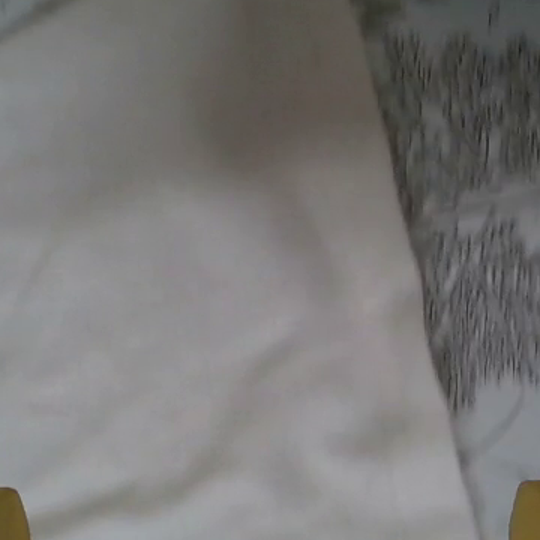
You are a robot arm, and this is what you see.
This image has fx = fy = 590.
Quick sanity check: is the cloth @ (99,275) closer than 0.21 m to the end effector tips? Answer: Yes
